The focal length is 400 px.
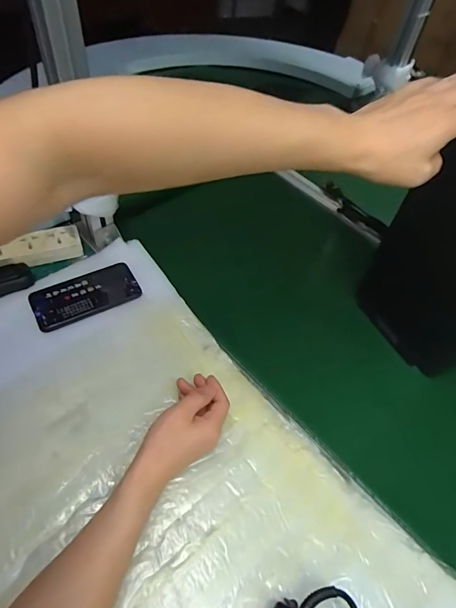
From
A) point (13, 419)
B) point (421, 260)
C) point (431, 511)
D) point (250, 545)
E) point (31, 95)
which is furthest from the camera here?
point (431, 511)

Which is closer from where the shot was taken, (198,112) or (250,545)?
(198,112)

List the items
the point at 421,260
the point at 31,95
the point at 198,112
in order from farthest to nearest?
1. the point at 421,260
2. the point at 198,112
3. the point at 31,95

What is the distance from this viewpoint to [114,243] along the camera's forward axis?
69.3cm

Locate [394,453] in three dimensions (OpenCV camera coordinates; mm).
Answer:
(289, 261, 704)

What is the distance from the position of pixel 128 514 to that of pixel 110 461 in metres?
0.099

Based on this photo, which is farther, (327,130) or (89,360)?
(89,360)

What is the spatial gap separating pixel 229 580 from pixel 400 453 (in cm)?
40.4

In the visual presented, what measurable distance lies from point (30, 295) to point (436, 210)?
582 millimetres

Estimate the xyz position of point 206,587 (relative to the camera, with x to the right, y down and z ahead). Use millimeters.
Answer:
(-23, 294, 420)

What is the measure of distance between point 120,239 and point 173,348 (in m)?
0.231

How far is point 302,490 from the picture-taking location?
48.3cm

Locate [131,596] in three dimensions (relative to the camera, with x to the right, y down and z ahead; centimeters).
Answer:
(-9.8, 29.7, 41.1)

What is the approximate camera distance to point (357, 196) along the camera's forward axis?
3.295 ft

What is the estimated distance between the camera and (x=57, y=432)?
501 millimetres

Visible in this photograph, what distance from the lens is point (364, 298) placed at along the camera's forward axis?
66.2 centimetres

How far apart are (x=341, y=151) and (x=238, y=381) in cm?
34.1

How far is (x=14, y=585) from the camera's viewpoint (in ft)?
1.341

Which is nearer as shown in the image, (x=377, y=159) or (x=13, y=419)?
(x=377, y=159)

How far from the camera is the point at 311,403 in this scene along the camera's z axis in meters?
0.837

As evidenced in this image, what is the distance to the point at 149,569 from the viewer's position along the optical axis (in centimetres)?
42.7

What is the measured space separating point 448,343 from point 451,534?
275 millimetres

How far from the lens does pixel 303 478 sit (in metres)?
0.491
